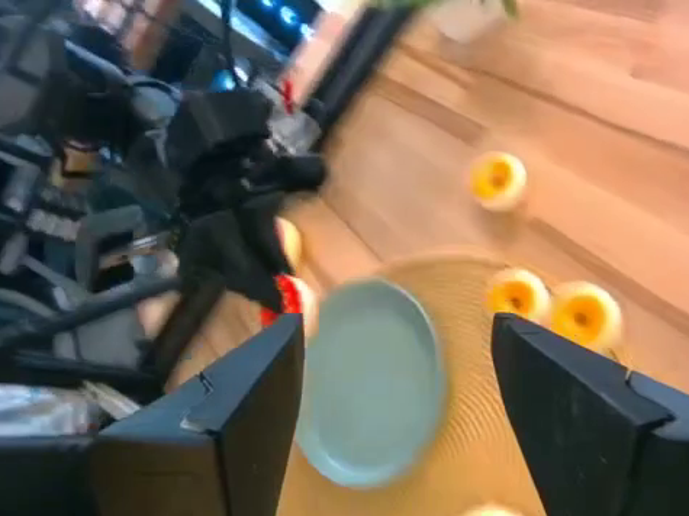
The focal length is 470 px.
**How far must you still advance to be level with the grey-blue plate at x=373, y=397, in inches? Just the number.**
10.6

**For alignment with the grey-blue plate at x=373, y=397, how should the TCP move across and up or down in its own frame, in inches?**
0.1 left and 8.6 down

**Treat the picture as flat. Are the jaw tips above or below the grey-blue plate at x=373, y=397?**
above

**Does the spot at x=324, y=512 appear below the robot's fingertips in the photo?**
yes

